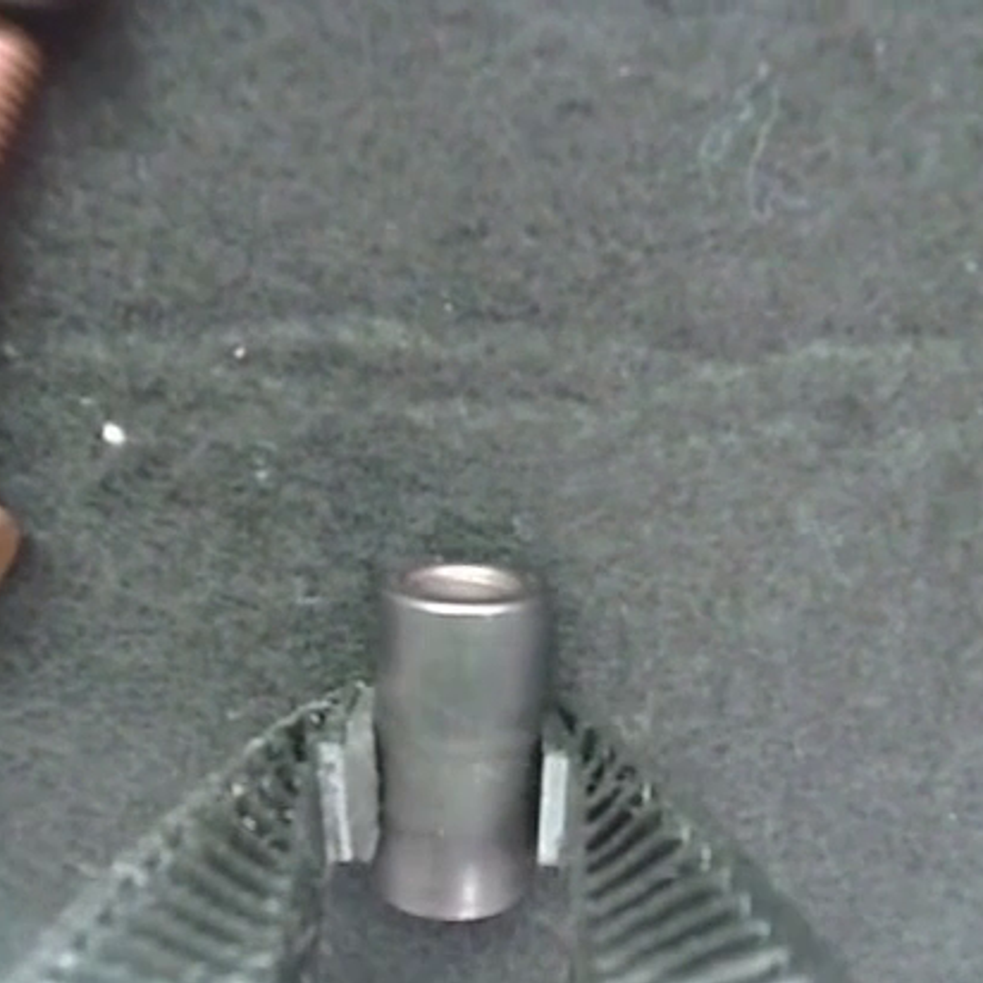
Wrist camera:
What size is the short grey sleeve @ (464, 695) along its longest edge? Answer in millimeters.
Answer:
38
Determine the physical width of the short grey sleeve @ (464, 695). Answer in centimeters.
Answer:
1.7
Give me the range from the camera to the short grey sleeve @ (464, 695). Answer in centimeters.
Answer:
10.7
